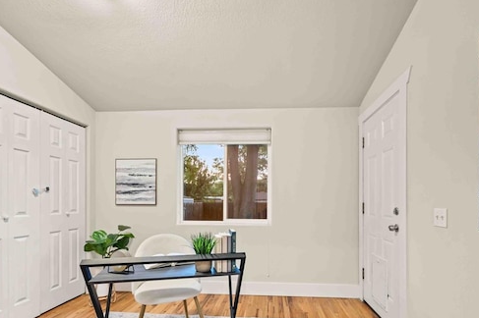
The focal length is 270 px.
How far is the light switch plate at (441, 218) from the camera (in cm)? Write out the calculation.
Edge pixels: (440, 207), (440, 227)
Real size ≈ 12.4 cm
Size in the image = 227 - 207 = 20 px
Depth = focal length × real size / size in the image = 270 × 12.4 / 20 = 167.4 cm
